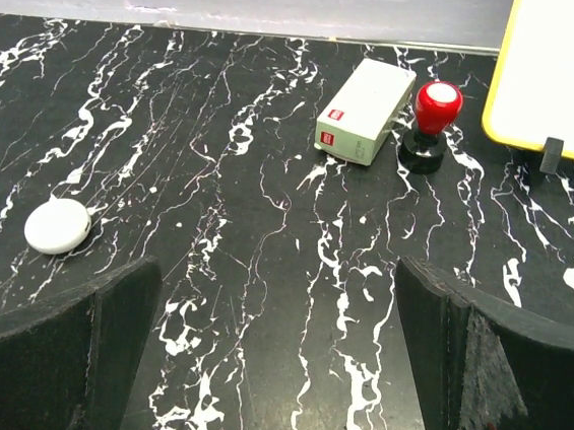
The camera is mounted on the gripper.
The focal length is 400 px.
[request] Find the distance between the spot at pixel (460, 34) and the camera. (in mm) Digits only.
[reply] 475
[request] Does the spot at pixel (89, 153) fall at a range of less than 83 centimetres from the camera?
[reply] Yes
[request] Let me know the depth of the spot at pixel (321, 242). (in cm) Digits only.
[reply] 33
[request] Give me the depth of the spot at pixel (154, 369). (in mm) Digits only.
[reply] 275
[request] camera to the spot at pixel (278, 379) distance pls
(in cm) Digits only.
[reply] 27
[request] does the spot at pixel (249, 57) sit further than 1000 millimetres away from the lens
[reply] No
